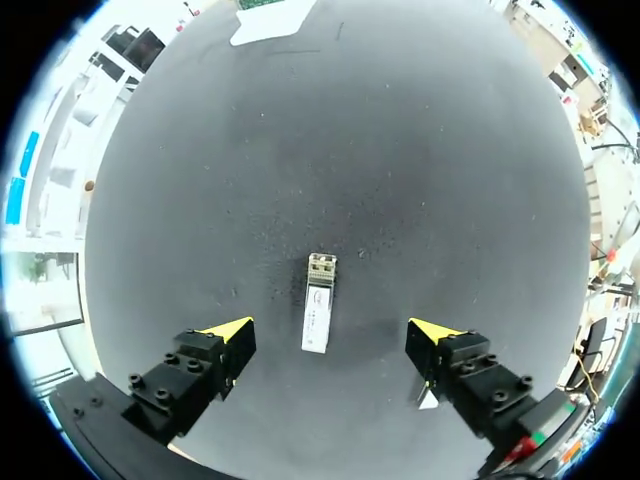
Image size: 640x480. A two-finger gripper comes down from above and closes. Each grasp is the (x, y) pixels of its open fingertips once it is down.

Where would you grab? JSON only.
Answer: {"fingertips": [[287, 299], [352, 308]]}

